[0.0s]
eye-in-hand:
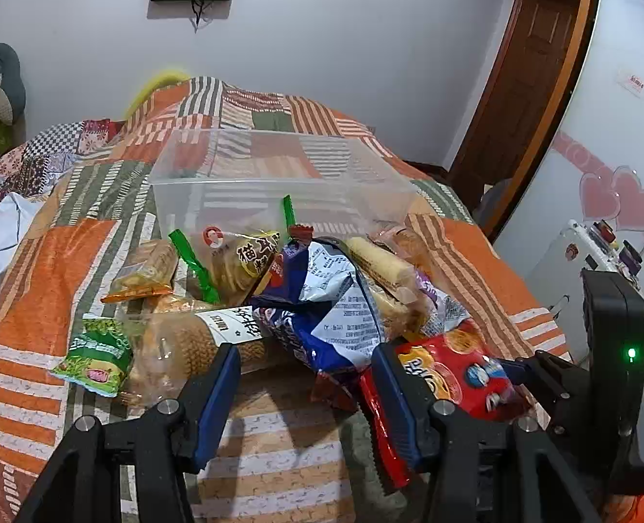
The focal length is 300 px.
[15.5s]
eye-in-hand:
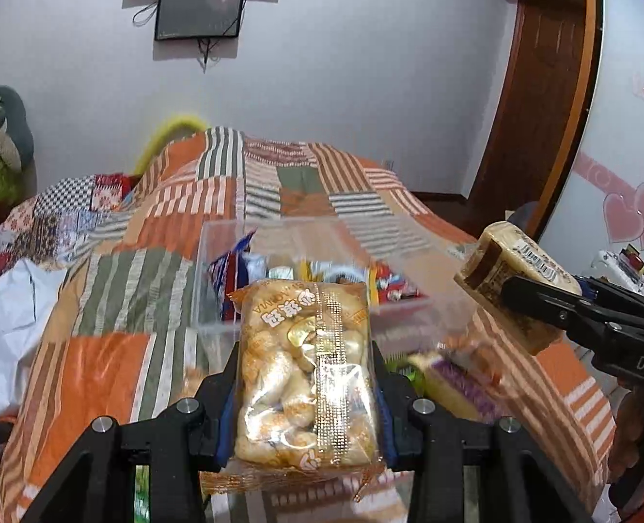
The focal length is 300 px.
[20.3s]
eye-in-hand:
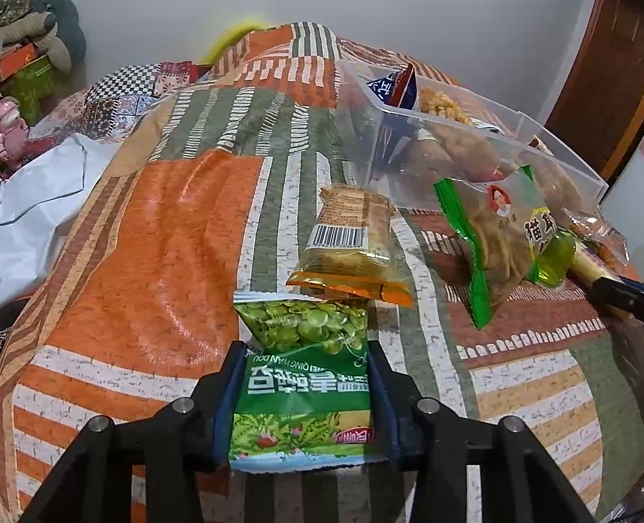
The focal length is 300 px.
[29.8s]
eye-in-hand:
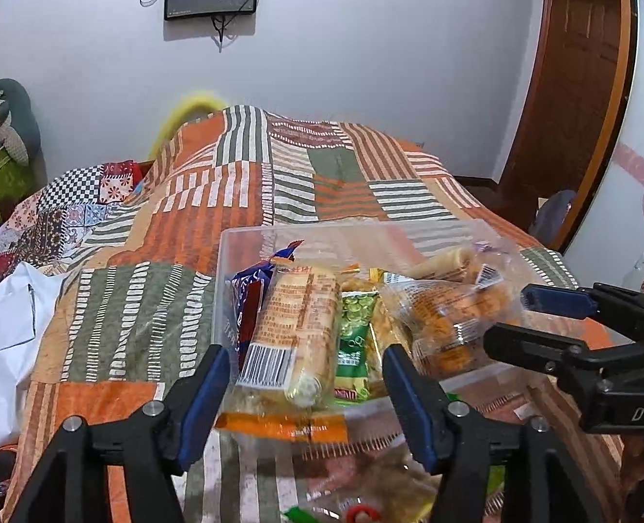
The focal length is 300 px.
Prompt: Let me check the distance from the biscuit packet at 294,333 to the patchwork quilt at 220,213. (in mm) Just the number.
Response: 324

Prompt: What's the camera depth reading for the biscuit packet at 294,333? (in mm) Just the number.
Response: 126

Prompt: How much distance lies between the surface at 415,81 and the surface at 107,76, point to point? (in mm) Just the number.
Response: 1591

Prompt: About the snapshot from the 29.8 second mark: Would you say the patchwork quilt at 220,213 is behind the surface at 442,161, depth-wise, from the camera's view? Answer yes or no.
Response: No

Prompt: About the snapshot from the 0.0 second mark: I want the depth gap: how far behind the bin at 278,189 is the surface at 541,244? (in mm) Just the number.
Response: 780

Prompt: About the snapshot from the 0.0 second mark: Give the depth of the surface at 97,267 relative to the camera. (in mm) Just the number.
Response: 221

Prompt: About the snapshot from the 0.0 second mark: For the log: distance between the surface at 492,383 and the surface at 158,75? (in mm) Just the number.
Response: 1696

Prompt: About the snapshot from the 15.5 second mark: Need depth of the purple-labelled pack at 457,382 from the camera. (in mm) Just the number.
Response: 220

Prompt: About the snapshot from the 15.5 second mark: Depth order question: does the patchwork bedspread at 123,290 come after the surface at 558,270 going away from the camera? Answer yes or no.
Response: Yes

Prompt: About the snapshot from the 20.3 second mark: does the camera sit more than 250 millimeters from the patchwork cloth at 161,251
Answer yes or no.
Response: No

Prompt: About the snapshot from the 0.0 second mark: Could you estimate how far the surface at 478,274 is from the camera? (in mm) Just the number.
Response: 331

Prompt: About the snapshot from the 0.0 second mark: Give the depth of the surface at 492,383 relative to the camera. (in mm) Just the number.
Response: 166

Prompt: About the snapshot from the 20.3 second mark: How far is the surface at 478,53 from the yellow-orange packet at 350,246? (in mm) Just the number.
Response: 1960

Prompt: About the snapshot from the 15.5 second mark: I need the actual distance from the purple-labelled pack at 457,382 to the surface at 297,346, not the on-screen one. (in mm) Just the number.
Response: 192

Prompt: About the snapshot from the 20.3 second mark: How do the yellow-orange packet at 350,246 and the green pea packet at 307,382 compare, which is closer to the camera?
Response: green pea packet

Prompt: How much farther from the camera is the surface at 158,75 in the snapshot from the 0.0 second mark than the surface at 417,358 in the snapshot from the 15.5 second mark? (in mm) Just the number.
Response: 879

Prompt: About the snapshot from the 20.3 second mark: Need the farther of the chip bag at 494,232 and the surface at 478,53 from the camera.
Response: surface at 478,53

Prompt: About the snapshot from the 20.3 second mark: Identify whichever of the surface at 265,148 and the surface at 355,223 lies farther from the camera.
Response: surface at 265,148

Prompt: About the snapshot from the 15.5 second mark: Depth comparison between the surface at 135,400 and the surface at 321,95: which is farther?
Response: surface at 321,95

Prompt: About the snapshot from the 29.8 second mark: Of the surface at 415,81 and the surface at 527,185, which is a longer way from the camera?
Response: surface at 527,185

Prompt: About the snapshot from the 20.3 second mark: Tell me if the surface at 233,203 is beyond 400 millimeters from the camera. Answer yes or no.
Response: No

